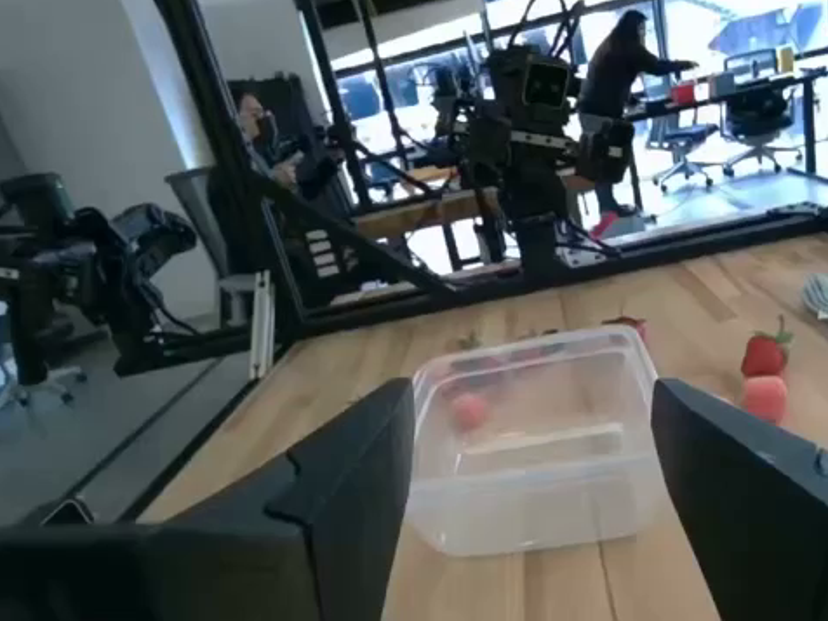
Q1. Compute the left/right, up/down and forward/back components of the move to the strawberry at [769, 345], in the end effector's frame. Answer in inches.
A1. It's 7.9 inches right, 4.8 inches down and 11.9 inches forward.

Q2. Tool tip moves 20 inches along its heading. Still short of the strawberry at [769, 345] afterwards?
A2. no

